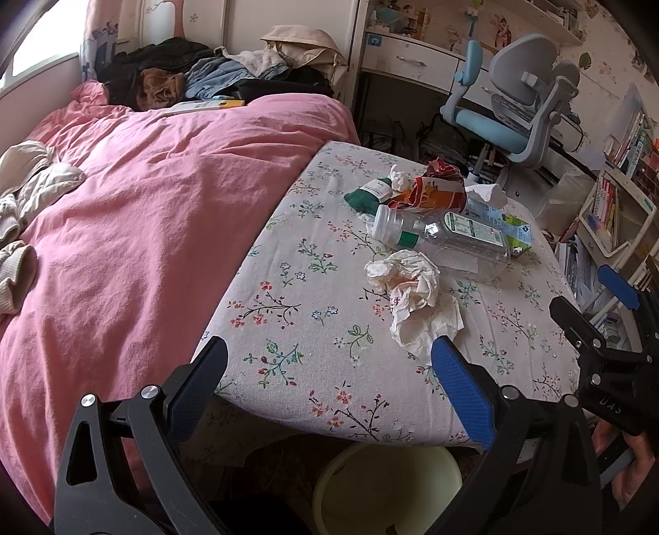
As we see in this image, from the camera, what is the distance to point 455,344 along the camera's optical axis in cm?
20.1

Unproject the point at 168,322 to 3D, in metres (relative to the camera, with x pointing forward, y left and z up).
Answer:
(0.170, 0.127, -0.044)

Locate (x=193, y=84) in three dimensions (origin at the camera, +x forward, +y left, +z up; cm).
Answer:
(64.6, 48.9, 66.8)

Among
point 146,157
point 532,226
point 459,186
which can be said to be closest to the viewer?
point 459,186

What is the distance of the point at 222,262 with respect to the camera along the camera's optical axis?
224 mm

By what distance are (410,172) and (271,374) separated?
0.408 m

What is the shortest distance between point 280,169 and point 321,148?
0.496 ft

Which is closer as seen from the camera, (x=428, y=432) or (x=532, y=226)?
(x=428, y=432)

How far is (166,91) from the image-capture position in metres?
0.630

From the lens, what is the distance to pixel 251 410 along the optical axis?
15.6 centimetres

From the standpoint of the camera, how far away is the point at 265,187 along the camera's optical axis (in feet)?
1.001

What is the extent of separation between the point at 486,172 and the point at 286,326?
1.453 m

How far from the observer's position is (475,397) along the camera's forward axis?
0.222 ft

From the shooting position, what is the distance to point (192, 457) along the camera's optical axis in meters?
0.172

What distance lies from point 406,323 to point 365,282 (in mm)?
57

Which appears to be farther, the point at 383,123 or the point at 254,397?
the point at 383,123

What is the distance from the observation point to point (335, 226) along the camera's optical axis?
11.39 inches
